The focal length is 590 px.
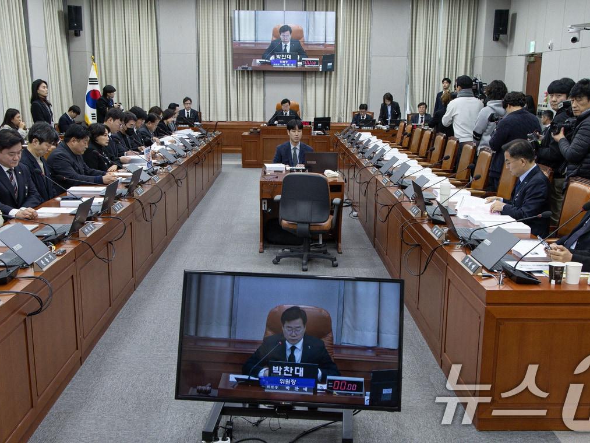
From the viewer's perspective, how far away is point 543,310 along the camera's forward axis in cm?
232

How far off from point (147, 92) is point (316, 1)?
377 cm

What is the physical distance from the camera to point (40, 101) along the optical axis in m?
7.23

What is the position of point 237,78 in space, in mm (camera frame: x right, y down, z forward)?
(-1148, -2868, 11819)

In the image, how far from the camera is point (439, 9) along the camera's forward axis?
11692 mm

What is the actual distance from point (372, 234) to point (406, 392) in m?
2.60

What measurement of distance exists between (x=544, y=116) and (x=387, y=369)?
7.30 meters

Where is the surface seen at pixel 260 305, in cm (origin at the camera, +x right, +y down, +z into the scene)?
(-11, 27, 188)

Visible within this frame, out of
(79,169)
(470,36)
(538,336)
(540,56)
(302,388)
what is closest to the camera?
(302,388)

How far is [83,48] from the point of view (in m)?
11.1

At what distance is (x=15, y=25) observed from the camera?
28.3 ft

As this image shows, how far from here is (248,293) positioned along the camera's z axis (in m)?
1.88

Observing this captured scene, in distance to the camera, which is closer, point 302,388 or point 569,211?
point 302,388

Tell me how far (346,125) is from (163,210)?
686cm

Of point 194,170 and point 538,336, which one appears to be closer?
point 538,336

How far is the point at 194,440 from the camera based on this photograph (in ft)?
7.69

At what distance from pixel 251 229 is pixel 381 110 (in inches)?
218

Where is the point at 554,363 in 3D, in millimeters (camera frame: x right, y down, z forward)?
(1017, 558, 2394)

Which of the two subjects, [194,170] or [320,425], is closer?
[320,425]

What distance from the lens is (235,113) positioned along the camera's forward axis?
12.0 m

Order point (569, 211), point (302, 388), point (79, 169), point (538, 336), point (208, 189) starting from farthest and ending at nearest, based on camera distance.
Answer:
point (208, 189) → point (79, 169) → point (569, 211) → point (538, 336) → point (302, 388)

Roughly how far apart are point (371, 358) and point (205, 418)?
960mm

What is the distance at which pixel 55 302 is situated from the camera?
252 cm
